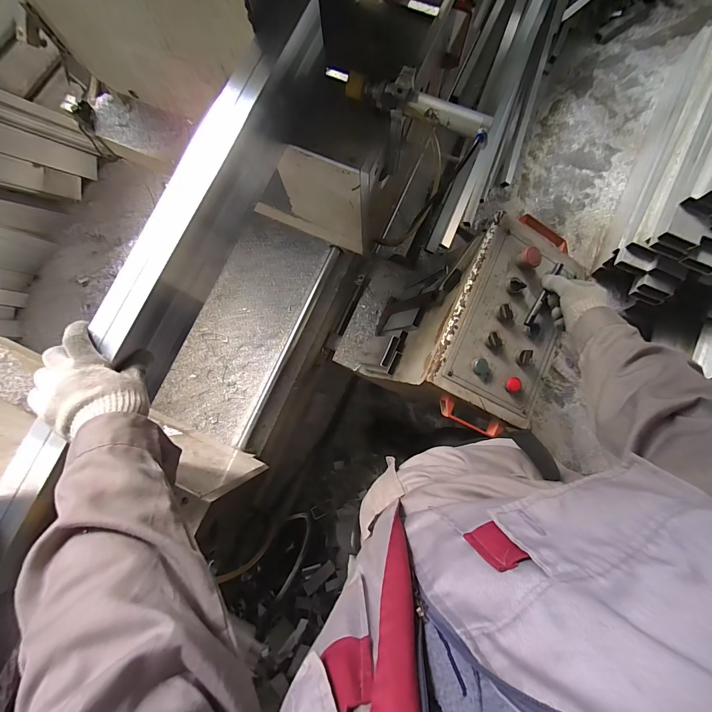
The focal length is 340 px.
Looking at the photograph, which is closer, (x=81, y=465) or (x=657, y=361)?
(x=81, y=465)

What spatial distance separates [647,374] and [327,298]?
28.43 inches

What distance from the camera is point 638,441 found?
1.176ft

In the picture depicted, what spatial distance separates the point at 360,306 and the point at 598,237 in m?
1.24

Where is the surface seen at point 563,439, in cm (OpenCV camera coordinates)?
(79.1, 32.0, 130.7)

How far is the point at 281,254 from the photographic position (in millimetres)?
1082

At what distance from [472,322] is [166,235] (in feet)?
1.64

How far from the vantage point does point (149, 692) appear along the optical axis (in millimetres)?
226

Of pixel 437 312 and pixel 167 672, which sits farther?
pixel 437 312

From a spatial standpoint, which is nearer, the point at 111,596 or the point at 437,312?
the point at 111,596

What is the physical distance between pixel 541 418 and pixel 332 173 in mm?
1190

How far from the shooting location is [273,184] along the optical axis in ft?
2.69

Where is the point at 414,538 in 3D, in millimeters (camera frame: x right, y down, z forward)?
(50, 155, 292)

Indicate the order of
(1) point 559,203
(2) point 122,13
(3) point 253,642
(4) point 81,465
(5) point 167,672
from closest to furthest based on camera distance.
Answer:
1. (5) point 167,672
2. (4) point 81,465
3. (3) point 253,642
4. (2) point 122,13
5. (1) point 559,203

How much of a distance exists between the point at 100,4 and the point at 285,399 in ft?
2.71

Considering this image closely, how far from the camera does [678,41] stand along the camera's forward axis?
5.755ft

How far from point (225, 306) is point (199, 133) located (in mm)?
616

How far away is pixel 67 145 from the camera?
1.39 m

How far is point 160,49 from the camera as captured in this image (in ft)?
2.02

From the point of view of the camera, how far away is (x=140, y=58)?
65.6 centimetres

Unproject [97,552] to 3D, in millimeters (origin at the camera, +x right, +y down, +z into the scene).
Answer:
(-209, 159, 277)

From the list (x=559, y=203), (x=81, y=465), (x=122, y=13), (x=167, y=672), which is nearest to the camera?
(x=167, y=672)

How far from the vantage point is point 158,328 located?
0.48m
